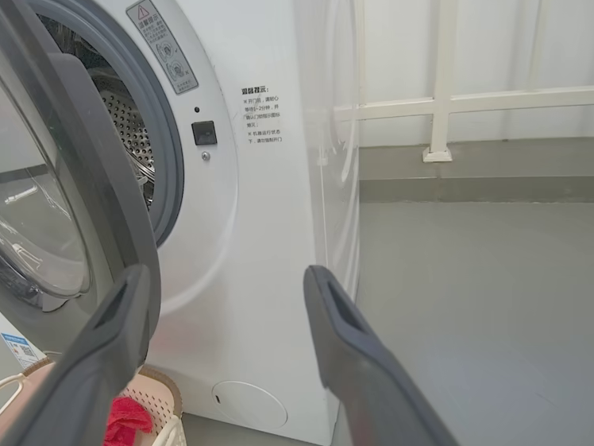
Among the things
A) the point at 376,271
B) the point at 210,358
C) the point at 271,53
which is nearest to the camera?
the point at 271,53

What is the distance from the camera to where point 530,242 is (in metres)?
0.933

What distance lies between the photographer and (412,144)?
1189 mm

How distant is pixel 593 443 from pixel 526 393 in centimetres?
8.8

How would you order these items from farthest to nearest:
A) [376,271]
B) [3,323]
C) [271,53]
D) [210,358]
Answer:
[376,271], [3,323], [210,358], [271,53]

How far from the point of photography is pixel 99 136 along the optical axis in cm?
19.4

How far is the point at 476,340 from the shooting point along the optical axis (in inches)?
27.97

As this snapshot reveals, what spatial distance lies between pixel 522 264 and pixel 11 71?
92.6 cm

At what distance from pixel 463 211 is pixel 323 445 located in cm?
71.0

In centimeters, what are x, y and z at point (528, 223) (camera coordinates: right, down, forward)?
(51.1, -0.1, 99.5)

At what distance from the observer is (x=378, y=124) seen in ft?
3.826

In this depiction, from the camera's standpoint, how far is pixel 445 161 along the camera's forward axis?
1.126 metres

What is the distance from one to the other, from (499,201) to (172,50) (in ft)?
3.171

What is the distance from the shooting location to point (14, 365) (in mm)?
694

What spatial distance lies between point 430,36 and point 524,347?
0.715m

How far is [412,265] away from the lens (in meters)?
0.895

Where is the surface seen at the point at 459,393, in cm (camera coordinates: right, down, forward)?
(23.0, 24.8, 62.7)

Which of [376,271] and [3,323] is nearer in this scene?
[3,323]

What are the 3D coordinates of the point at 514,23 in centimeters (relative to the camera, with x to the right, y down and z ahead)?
(49.1, -45.8, 98.5)

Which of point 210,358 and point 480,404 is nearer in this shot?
point 210,358

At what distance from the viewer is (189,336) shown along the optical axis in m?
0.474

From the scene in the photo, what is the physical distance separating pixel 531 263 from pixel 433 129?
40.2cm
